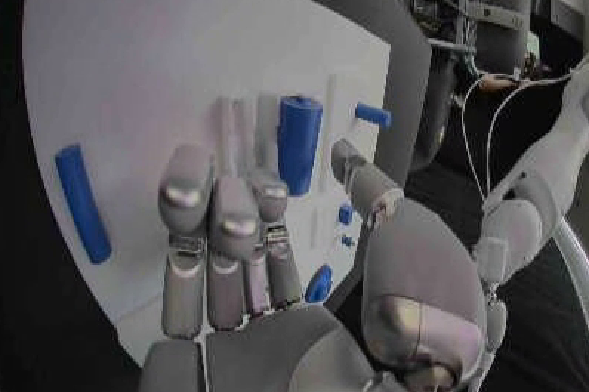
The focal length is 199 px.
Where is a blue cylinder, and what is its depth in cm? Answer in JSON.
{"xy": [298, 141], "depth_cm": 13.5}
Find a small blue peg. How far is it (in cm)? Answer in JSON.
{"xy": [370, 113], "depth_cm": 21.1}
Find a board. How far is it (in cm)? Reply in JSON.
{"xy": [180, 45], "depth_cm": 8.3}
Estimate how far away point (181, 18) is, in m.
0.08
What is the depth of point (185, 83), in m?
0.09
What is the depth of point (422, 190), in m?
2.08
